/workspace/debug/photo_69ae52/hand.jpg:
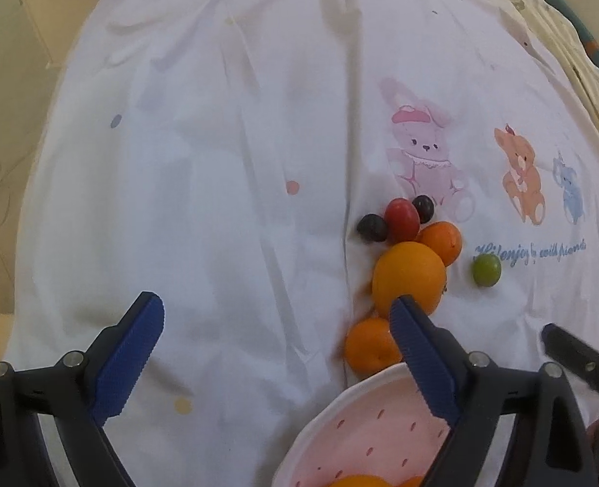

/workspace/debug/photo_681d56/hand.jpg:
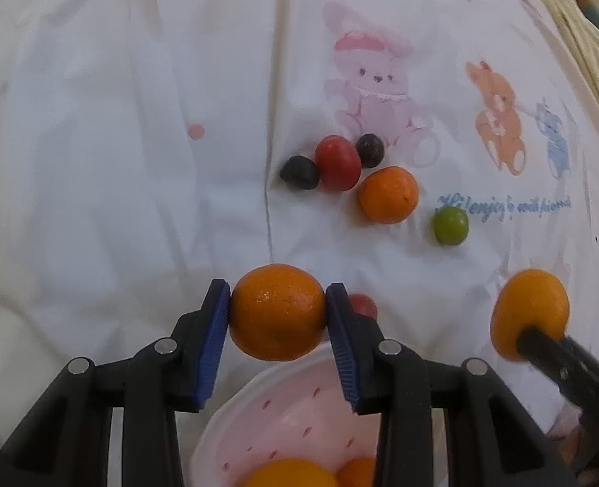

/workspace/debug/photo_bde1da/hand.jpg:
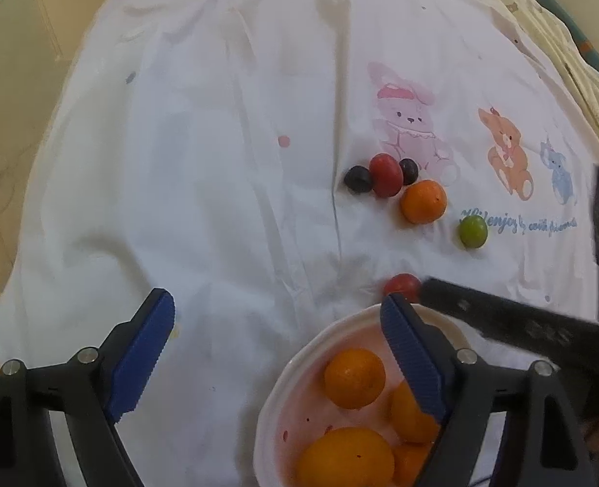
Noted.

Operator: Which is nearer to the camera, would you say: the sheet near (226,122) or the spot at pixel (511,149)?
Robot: The sheet near (226,122)
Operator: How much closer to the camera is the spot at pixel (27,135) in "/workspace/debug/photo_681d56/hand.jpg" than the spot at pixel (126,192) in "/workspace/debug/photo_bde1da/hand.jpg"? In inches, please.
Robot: 2.1 inches
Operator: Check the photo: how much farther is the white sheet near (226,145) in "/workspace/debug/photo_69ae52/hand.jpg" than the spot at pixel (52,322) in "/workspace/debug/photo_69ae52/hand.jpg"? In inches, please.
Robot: Around 2.4 inches
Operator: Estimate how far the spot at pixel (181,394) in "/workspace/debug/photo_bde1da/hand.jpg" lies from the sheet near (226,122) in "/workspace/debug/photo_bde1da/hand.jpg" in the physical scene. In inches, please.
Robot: Around 7.8 inches
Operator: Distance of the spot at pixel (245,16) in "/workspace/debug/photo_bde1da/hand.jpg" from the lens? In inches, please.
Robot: Around 10.0 inches
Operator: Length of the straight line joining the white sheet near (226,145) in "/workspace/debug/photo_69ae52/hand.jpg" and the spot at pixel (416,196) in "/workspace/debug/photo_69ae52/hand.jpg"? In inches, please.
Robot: Around 6.9 inches
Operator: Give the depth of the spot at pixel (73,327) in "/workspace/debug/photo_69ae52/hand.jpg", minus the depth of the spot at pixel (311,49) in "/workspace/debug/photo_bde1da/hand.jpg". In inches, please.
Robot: -5.0 inches
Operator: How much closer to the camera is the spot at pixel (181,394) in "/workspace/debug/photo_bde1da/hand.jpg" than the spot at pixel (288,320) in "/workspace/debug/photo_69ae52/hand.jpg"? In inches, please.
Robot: 1.6 inches
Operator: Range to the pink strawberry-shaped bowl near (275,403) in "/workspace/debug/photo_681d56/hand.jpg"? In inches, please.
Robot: Around 7.2 inches
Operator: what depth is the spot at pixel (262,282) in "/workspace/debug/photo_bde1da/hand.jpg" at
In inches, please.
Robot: Around 7.8 inches
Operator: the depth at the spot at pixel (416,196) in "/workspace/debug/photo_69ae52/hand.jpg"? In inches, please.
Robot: Around 10.3 inches
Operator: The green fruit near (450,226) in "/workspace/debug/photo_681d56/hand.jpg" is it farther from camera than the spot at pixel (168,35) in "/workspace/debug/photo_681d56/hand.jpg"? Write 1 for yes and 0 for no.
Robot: 1
